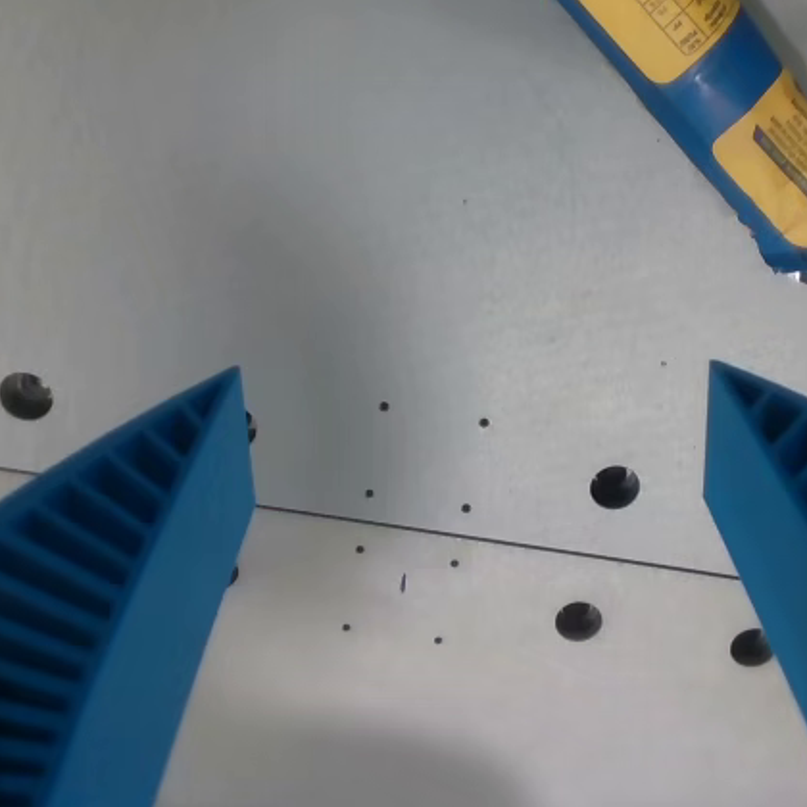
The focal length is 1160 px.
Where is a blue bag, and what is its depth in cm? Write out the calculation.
Position in the image: (694, 62)
Edge pixels: (644, 105), (751, 18)
Apparent size = sqrt((751 - 644)**2 + (105 - 18)**2) = 138 px
Physical size ~ 3.8 cm
Depth = focal length * physical size / apparent size = 1160 * 3.8 / 138 = 31.9 cm
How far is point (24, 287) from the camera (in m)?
0.392
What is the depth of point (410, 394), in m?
0.408
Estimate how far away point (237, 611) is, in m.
0.447
